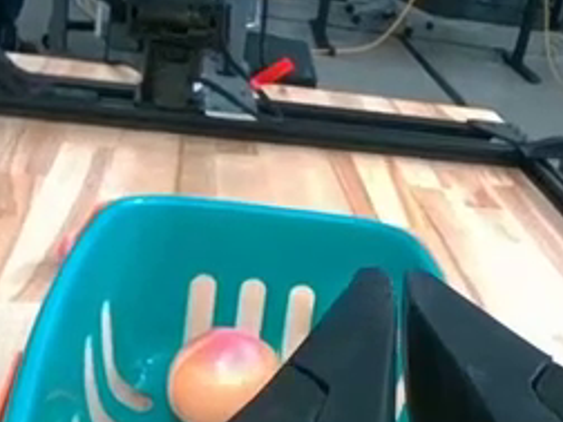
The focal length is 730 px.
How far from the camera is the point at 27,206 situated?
652 millimetres

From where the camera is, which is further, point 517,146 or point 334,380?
point 517,146

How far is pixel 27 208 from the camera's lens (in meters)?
0.648

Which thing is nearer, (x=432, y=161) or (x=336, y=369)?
(x=336, y=369)

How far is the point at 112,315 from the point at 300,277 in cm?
11.6

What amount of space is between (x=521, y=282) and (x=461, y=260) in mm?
59

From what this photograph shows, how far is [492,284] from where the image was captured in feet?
2.143

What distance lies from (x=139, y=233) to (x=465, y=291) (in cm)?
31.6

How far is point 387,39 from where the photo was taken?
3.708 meters

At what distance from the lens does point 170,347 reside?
465 mm

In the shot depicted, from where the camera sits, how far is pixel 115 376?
425mm

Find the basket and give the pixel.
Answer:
[193,313]

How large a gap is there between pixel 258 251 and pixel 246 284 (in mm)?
25

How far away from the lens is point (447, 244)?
0.705 metres

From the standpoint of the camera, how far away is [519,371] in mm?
72

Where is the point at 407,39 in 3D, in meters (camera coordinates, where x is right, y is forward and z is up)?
(0.663, 3.729, 0.897)

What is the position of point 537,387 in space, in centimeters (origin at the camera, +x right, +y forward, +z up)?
(2.5, 6.9, -1.7)
